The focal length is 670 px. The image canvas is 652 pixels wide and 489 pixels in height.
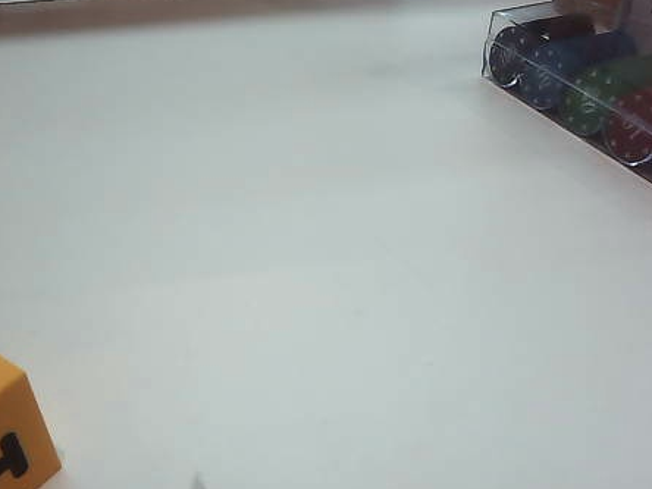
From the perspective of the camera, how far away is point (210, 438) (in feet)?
0.80

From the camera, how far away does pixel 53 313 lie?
299 millimetres

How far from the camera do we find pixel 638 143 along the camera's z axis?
396 millimetres

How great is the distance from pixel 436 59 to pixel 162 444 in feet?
1.33

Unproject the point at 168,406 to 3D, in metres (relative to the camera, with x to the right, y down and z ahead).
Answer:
(-0.062, 0.063, 0.257)

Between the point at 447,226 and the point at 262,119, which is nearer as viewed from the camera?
the point at 447,226

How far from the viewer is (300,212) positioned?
14.51 inches

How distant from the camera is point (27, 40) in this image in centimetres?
59.1

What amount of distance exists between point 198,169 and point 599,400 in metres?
0.25

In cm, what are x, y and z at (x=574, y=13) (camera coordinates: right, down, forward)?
(17.5, -16.2, 49.4)

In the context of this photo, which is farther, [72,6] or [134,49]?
[72,6]

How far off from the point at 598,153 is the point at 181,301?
0.889 feet

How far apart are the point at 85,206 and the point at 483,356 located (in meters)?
0.23

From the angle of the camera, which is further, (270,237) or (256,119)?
(256,119)

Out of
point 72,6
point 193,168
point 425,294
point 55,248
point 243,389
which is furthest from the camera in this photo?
point 72,6

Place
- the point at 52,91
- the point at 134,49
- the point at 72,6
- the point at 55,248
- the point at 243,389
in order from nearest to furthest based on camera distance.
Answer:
the point at 243,389 < the point at 55,248 < the point at 52,91 < the point at 134,49 < the point at 72,6

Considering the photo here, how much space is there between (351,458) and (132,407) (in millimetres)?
87

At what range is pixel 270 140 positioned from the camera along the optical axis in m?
0.44

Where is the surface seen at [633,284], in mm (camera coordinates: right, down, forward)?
(142, 19, 322)

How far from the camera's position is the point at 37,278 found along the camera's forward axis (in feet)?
1.05

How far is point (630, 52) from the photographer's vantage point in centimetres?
44.9

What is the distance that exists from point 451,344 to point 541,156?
18.1cm

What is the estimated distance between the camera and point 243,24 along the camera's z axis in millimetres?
618
